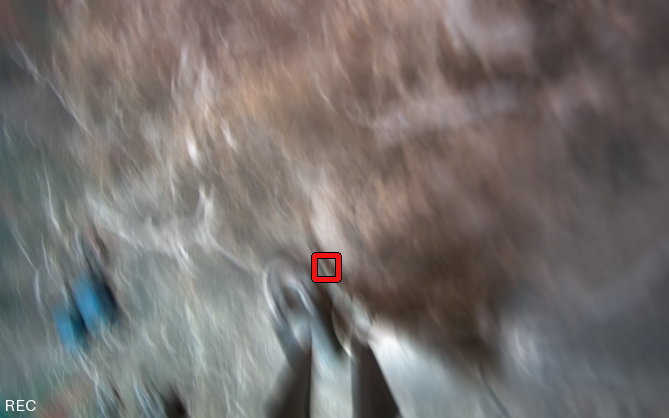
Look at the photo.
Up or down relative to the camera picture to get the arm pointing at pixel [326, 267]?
Up

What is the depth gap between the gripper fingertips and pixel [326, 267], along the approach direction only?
Around 3.0 cm

